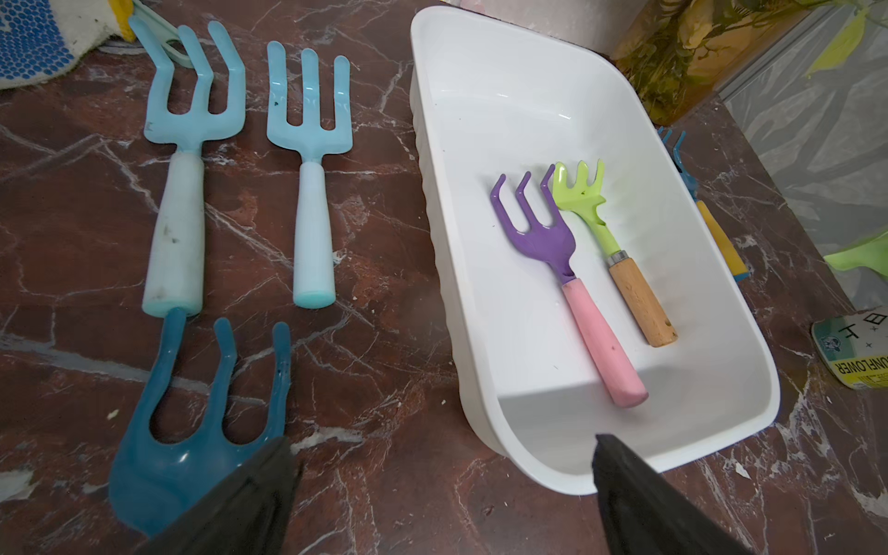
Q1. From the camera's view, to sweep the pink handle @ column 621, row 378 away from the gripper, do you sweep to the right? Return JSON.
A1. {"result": "yes"}

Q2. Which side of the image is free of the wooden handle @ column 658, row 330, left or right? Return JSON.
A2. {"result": "left"}

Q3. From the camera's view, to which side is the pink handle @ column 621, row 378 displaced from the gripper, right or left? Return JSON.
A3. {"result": "right"}

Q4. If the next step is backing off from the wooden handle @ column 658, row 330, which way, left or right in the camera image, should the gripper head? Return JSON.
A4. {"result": "left"}

